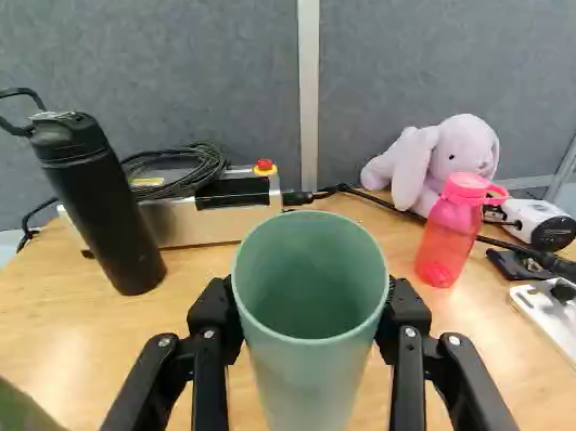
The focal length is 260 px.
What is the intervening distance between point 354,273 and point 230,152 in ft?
1.813

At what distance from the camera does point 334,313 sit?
0.180m

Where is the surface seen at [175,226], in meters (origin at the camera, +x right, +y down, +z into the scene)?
(-0.195, 0.020, 0.469)

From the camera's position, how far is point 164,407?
112mm

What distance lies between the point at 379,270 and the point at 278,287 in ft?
0.233

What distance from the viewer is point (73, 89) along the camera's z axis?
0.532 meters

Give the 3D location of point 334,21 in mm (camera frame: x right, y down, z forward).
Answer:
(95, -392, 514)

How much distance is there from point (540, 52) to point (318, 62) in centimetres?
56.6

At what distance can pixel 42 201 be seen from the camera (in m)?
0.635

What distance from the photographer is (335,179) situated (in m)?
0.709

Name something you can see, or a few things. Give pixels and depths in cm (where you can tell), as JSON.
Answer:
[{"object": "bench", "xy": [18, 318], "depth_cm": 38.6}, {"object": "green cup", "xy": [307, 393]}]

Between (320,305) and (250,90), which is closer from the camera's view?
(320,305)

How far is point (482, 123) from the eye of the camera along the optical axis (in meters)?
0.423

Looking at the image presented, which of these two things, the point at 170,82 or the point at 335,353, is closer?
the point at 335,353

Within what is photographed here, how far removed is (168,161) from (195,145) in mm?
70

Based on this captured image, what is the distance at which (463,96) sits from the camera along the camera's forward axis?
0.618 metres

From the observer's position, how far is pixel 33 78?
0.513 meters

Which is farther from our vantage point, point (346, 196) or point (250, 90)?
point (346, 196)
